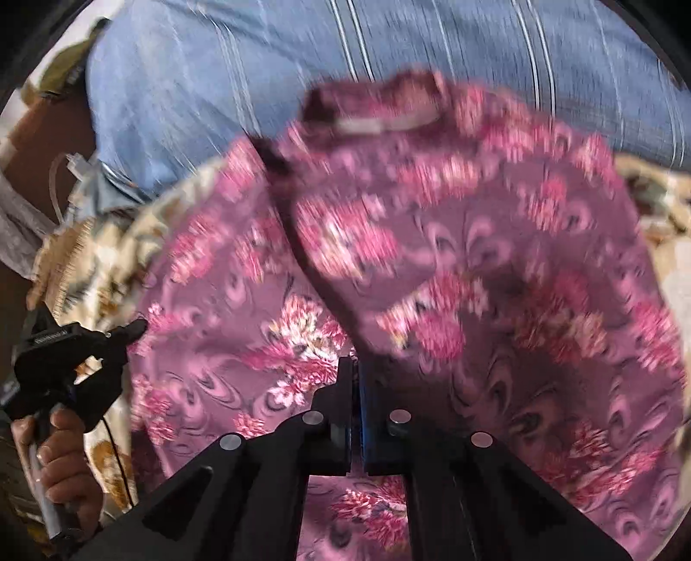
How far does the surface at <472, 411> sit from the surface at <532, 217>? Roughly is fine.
12 cm.

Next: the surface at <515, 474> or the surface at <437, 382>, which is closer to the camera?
The surface at <515, 474>.

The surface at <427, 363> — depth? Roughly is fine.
13 cm.

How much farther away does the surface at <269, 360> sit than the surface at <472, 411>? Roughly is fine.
3 cm.

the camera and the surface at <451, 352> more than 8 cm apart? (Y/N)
Y.

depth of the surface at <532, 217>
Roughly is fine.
13 cm.

